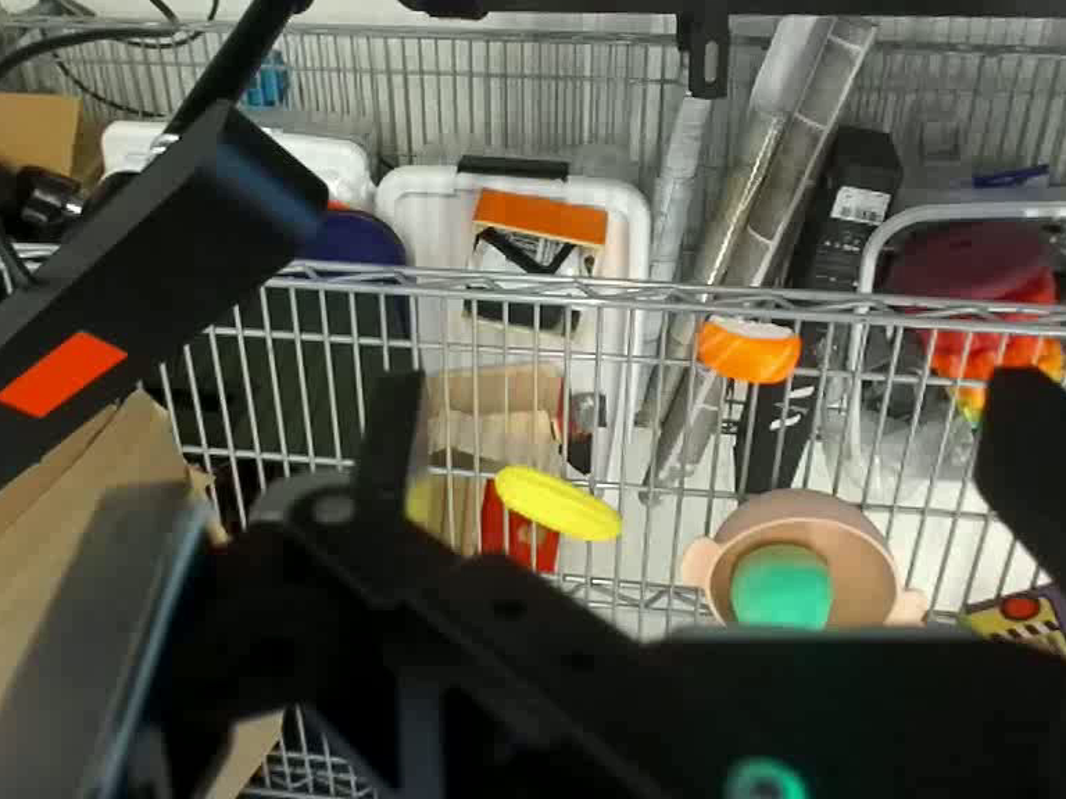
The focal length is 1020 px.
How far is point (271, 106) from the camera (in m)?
1.306
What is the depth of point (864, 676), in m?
0.094
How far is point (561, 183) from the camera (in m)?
1.061
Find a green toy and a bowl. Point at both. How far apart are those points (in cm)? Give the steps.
Green toy: at (779, 588), depth ≈ 67.0 cm
Bowl: at (872, 568), depth ≈ 66.4 cm
Difference in the image plane ≈ 6.1 cm
Depth difference = 67.0 − 66.4 = 0.6 cm
Straight-line distance = √(difference in the image plane² + depth difference²) = √(6.1² + 0.6²) = 6.1 cm
